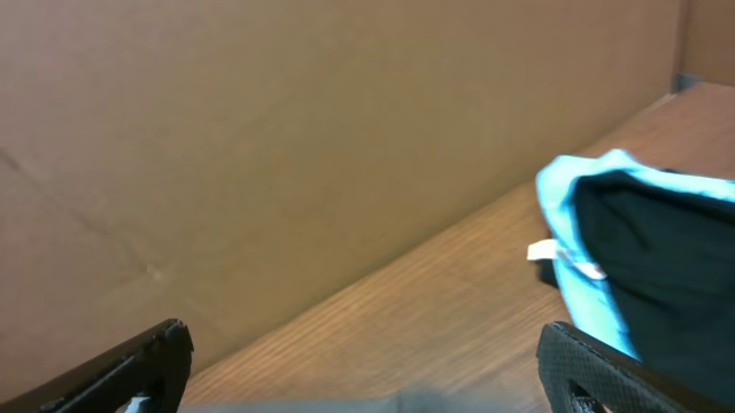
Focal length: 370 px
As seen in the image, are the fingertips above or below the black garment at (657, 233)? Below.
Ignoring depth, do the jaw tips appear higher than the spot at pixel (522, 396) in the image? Yes.
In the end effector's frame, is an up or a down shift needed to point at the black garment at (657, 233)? down
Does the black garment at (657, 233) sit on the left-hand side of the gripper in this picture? No.
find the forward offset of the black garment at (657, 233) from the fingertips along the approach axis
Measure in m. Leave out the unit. 0.189
